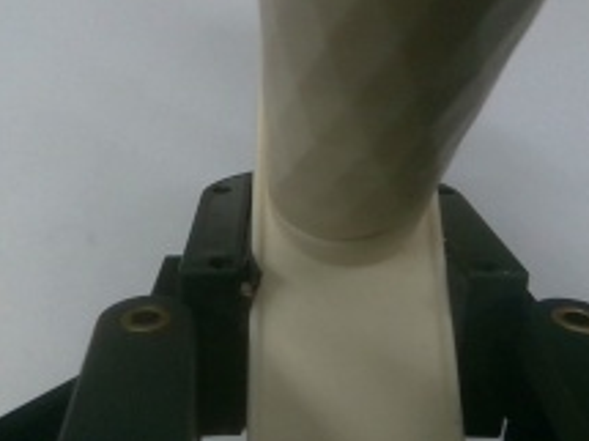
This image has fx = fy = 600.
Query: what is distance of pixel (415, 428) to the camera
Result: ~73 millimeters
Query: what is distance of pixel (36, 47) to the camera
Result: ~253 millimeters
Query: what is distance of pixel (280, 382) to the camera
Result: ~77 millimeters
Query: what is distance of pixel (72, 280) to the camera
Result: ~208 millimeters
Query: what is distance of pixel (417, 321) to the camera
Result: ~80 millimeters
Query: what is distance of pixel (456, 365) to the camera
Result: ~78 millimeters
